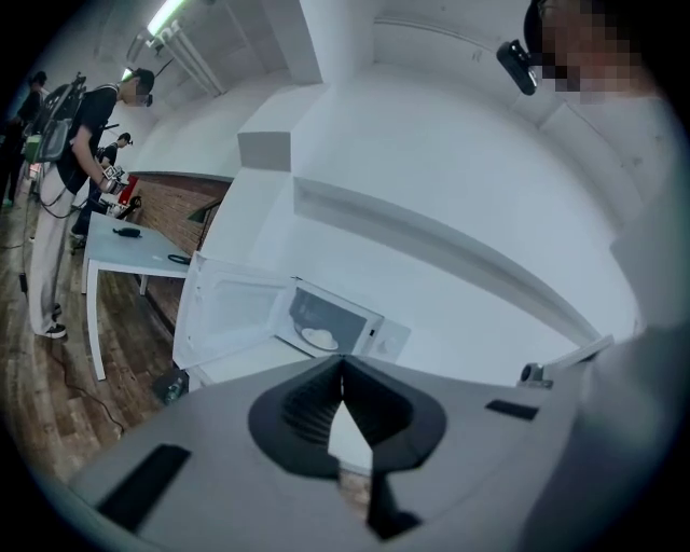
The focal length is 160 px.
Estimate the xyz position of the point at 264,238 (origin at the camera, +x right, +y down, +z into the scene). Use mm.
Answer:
(-425, -196, 795)

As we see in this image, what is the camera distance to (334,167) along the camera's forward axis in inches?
30.00

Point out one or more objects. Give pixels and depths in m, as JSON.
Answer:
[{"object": "plate", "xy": [308, 333], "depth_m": 0.612}]

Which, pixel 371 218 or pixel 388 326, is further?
pixel 371 218

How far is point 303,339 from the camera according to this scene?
57.3 cm

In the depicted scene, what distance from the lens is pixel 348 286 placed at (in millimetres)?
855

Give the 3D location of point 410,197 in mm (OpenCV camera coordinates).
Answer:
(304, -368, 693)

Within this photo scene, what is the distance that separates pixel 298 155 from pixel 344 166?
26.4 centimetres

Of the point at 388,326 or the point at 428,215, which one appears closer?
the point at 388,326

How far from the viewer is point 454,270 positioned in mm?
797

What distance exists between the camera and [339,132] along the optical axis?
0.79 m

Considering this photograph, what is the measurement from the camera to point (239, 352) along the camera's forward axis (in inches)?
15.69

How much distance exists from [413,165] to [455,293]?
2.347 ft

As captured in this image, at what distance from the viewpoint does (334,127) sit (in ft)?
2.63

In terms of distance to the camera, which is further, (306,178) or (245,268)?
(306,178)

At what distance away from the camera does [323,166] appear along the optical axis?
77.2 centimetres

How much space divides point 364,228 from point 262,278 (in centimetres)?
64.1

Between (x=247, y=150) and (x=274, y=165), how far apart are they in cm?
23.6
